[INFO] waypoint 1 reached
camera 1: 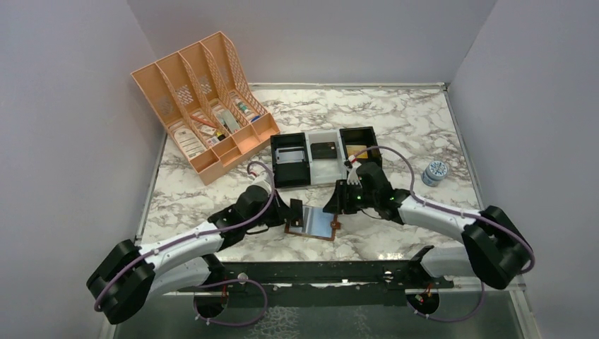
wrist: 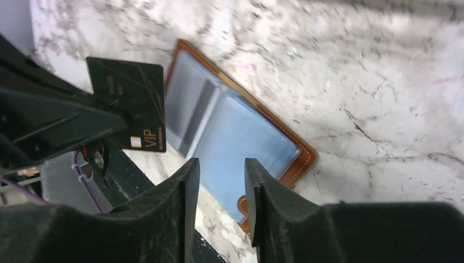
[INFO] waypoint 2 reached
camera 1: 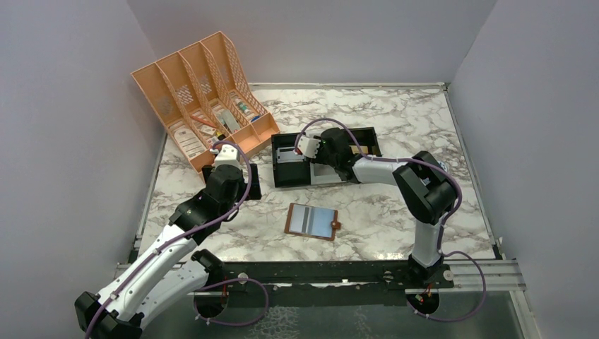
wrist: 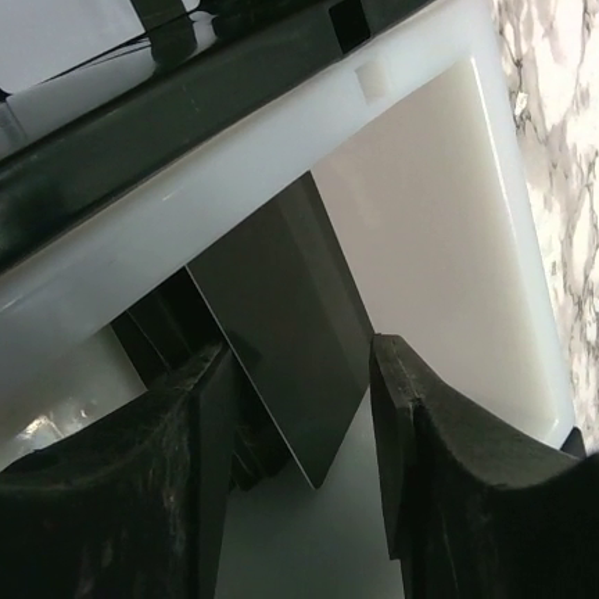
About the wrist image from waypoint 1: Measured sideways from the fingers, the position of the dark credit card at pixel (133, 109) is 2.9 in left.
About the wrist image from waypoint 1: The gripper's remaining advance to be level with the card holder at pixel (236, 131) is 1.6 in.
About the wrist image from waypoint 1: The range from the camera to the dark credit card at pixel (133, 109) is 7.5 in.
